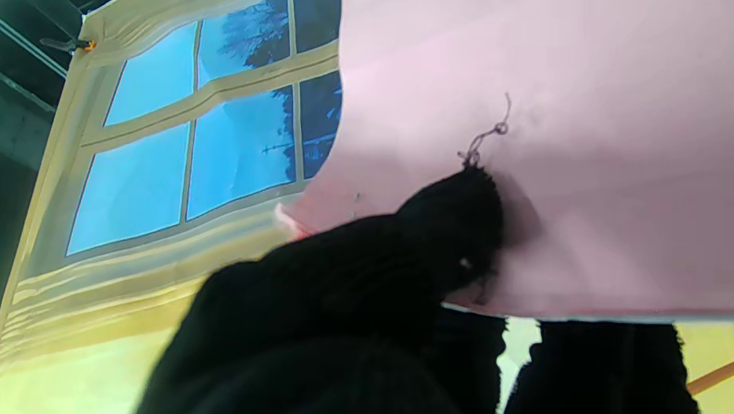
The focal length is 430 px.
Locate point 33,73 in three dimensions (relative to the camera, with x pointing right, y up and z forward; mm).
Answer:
(-1925, 767, 2762)

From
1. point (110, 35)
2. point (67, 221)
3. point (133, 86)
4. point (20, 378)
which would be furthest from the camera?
point (110, 35)

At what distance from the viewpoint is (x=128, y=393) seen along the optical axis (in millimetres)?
576

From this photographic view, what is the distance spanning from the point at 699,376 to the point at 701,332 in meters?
0.048

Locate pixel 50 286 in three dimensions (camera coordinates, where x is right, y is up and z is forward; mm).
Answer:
(-492, -126, 725)

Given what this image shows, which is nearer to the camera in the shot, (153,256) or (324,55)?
(153,256)

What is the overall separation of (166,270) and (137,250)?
0.073 metres

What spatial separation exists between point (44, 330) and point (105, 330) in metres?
0.115

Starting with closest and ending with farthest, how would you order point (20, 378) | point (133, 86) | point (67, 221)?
point (20, 378) < point (67, 221) < point (133, 86)

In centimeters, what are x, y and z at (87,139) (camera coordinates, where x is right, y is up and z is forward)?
(-52.5, 12.5, 88.7)

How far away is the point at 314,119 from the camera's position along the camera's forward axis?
0.710 metres

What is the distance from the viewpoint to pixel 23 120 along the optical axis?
2.801 metres

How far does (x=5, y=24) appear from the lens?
2.491 metres

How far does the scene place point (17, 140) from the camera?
276.7 cm

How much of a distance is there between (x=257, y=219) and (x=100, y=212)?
310 mm

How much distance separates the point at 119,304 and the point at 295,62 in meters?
0.478

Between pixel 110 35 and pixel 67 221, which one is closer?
pixel 67 221

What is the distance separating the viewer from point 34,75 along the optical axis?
2.777 metres

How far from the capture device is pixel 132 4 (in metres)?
1.103

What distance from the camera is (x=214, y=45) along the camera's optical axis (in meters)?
0.905

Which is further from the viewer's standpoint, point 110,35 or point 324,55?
point 110,35

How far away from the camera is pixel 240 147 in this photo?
0.733m

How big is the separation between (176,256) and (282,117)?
0.887ft
